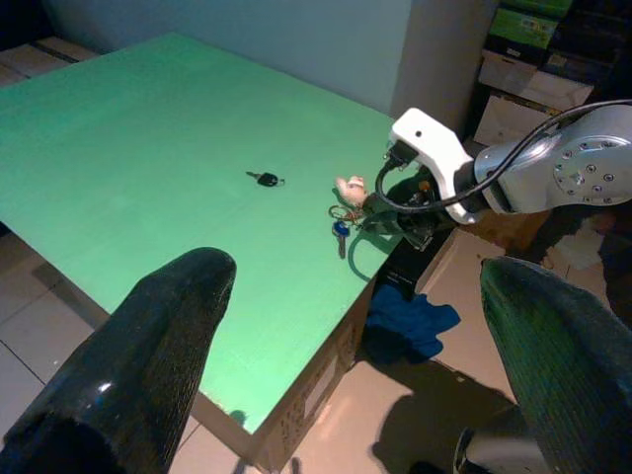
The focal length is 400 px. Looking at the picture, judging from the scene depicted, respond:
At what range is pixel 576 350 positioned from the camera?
6.7 centimetres

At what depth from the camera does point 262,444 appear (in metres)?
0.54

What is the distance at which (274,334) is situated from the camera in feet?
1.13

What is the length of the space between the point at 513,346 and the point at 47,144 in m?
0.57

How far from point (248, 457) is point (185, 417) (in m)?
0.71

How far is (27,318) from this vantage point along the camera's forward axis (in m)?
0.90

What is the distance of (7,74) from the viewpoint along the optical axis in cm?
81.7

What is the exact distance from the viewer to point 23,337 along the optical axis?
87.5cm

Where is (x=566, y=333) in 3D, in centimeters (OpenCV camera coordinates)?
(4.2, 1.6, 7.0)

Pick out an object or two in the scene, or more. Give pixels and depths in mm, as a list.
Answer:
- blue cloth [410, 320]: 928 mm

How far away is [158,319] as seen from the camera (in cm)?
6.5

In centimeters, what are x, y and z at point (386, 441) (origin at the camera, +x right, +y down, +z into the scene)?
(12.7, 40.0, 78.7)

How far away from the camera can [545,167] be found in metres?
0.28

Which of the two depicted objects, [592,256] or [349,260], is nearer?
[349,260]

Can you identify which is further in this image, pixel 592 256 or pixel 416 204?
pixel 592 256

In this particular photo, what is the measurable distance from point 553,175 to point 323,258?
214mm

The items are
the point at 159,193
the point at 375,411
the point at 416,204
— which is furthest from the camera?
the point at 375,411

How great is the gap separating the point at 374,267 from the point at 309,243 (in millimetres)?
71
